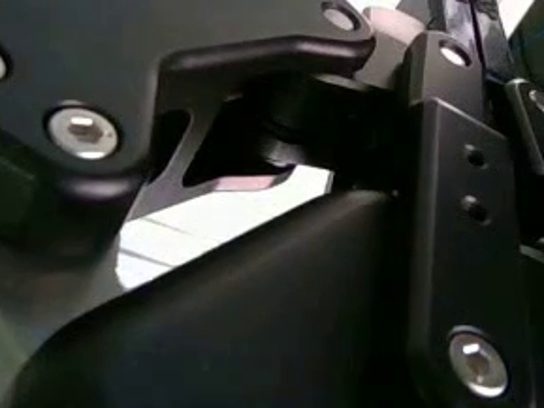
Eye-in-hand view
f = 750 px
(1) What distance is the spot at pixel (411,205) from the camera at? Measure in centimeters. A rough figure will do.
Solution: Depth: 9 centimeters.
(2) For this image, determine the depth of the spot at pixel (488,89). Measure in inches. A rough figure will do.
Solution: Close to 5 inches.
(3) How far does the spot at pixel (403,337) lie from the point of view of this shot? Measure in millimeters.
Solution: 70 millimeters, roughly.
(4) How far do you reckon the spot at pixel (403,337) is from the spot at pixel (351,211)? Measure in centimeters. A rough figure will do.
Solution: It comes to 2 centimeters.
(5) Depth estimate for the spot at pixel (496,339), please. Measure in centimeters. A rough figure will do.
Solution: About 7 centimeters from the camera.
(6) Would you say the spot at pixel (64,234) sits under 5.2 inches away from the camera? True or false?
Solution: true
